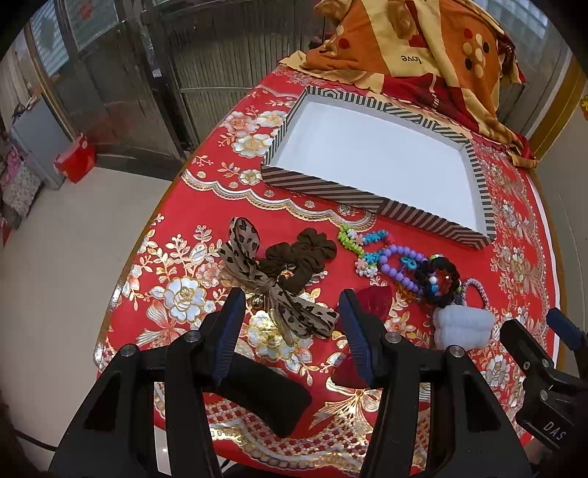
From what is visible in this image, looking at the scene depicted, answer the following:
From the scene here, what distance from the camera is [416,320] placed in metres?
0.211

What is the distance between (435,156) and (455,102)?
278mm

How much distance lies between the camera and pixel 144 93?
0.781 m

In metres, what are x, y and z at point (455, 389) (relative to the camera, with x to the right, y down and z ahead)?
(0.053, 0.048, 0.046)

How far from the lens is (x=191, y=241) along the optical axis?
249 mm

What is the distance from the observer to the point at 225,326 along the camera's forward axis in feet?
0.286

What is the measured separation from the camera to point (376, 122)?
13.72 inches

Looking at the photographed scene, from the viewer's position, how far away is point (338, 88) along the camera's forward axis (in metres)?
0.412

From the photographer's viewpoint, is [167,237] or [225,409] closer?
[225,409]

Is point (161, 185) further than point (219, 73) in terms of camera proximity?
Yes

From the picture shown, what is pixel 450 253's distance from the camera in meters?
0.245

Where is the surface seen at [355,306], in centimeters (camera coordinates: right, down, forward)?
(3.0, 3.1, 10.0)

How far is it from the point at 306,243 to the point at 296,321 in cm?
7.9

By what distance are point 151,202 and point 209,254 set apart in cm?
134.1

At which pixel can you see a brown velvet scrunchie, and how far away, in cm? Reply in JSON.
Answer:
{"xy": [305, 257], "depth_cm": 21.4}

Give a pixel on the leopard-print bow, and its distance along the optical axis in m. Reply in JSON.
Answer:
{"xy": [270, 285], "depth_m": 0.210}

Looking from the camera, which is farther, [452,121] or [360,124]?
[452,121]

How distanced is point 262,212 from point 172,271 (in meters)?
0.127

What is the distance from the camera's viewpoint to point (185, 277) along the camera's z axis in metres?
0.231
